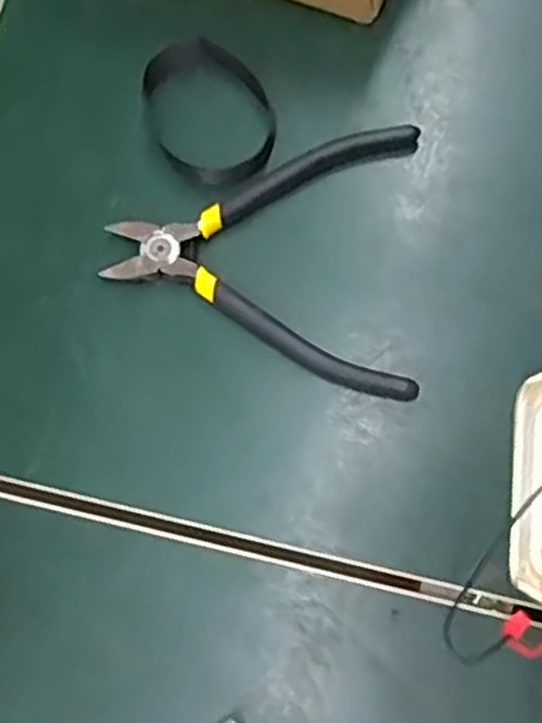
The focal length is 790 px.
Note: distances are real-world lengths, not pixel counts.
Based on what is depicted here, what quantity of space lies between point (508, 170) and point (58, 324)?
0.22 m

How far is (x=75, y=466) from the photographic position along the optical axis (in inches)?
13.82

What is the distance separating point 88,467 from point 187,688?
10.1 cm

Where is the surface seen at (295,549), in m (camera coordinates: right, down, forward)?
(0.010, 0.079, 0.333)

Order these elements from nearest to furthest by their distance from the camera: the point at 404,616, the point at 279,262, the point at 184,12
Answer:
the point at 404,616 → the point at 279,262 → the point at 184,12

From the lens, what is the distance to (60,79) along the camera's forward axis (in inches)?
15.38

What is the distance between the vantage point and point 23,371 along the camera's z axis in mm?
364

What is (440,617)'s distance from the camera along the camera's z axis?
1.052ft

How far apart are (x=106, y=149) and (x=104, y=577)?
0.641 ft

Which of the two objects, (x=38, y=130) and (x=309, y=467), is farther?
(x=38, y=130)

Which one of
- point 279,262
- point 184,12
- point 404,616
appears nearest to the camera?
point 404,616

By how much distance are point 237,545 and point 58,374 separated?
111 mm

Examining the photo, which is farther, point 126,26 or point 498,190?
point 126,26

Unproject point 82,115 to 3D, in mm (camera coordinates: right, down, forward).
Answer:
(-88, -116, 385)

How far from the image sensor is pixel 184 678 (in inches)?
12.83

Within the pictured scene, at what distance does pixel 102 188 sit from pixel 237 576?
0.19 meters

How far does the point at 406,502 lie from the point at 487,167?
0.16m

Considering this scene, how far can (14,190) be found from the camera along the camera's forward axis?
38.3cm

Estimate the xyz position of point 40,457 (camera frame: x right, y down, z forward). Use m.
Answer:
(-0.099, 0.042, 0.354)

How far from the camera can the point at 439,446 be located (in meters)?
0.34

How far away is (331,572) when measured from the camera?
1.079 feet

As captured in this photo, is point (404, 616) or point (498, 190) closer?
point (404, 616)

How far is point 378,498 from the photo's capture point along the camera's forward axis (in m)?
0.34
